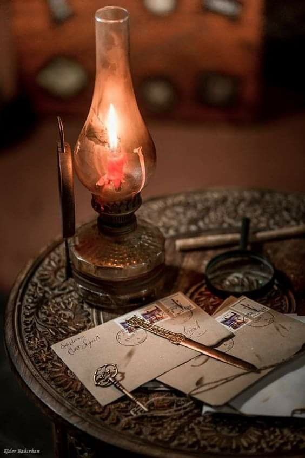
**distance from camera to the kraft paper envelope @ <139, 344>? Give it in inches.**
40.4 in

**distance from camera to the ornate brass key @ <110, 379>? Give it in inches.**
38.6 in

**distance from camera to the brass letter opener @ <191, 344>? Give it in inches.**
40.0 in

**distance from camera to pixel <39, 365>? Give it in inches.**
39.7 in

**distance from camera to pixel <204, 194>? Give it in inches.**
52.1 in

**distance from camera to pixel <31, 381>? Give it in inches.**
38.9 in

